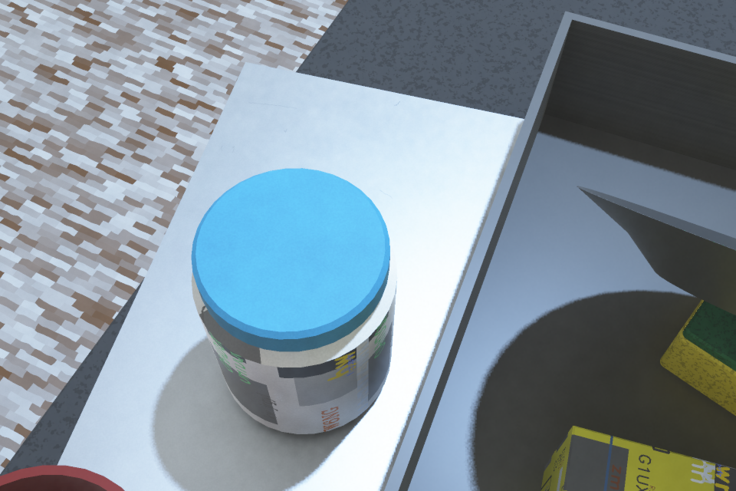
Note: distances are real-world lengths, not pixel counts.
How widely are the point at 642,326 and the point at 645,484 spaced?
113 mm

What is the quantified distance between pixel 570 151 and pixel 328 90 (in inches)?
5.68

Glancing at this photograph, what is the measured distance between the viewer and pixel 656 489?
0.970 ft

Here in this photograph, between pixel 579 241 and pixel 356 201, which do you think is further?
pixel 579 241

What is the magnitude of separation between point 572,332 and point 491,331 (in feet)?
0.130

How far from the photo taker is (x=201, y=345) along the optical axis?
39.0 centimetres

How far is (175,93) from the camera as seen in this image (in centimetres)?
169.6

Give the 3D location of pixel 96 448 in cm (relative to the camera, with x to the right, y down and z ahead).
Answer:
(-12.4, 9.2, 36.4)

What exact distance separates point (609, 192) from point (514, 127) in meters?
0.066

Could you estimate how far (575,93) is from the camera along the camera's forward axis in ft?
1.444

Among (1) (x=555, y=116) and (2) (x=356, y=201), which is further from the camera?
(1) (x=555, y=116)

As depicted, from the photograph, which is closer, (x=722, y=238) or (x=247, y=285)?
(x=247, y=285)

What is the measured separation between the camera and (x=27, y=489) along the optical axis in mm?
254

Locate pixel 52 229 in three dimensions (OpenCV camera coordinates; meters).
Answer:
(-0.599, -0.030, 1.521)

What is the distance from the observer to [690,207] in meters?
0.429

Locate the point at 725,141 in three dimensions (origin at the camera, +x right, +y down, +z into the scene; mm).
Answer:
(191, -55, 428)

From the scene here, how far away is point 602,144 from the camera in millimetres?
451

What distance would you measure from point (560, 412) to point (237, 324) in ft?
0.553

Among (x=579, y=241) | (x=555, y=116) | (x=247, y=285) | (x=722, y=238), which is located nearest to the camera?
(x=247, y=285)

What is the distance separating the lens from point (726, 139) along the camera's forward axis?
426mm

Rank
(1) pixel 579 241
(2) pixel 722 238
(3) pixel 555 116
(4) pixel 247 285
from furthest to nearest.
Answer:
(3) pixel 555 116 > (1) pixel 579 241 > (2) pixel 722 238 > (4) pixel 247 285

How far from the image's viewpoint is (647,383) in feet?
1.240

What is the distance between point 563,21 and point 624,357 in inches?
6.61
